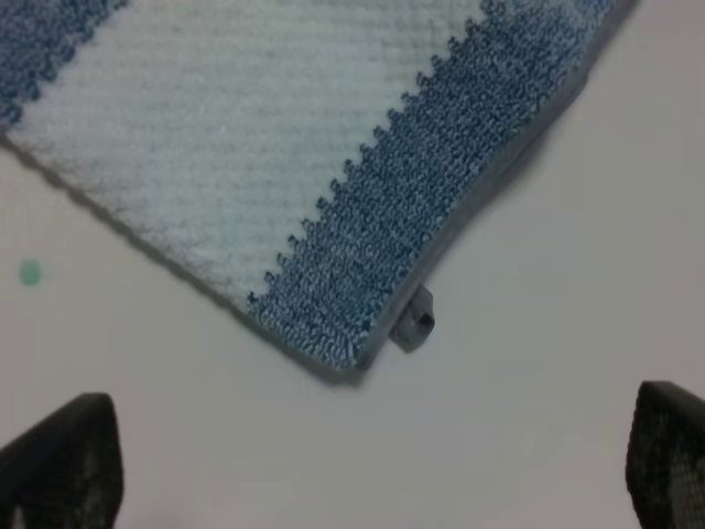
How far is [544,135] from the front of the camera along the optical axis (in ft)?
0.95

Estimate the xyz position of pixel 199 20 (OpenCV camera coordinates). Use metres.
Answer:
(-0.051, -0.081, 0.223)

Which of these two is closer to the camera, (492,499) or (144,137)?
(144,137)

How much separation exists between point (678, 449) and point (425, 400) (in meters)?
0.17

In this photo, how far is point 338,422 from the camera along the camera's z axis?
0.26 metres

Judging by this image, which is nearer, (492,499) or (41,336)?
(41,336)

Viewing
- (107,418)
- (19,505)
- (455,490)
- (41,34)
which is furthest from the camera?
(455,490)

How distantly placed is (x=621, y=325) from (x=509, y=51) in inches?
5.58

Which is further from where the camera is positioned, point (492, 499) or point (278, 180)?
point (492, 499)

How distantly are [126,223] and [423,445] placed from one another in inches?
5.78

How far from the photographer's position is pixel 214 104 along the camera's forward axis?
226mm

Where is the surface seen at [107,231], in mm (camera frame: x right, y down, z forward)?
(-85, -11, 230)

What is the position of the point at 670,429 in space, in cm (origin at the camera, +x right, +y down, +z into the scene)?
(5.4, 2.8, 11.6)

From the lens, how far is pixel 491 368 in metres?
0.29

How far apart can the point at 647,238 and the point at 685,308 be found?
0.04 m

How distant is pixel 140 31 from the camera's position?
0.22m

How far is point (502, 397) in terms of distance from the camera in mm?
290

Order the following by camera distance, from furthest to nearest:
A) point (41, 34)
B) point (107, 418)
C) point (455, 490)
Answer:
point (455, 490), point (41, 34), point (107, 418)

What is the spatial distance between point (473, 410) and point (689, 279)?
0.13 metres

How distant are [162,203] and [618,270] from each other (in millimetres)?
203

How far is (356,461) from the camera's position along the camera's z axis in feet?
0.88

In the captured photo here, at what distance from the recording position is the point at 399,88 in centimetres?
24.5

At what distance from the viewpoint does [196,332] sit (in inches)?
9.55
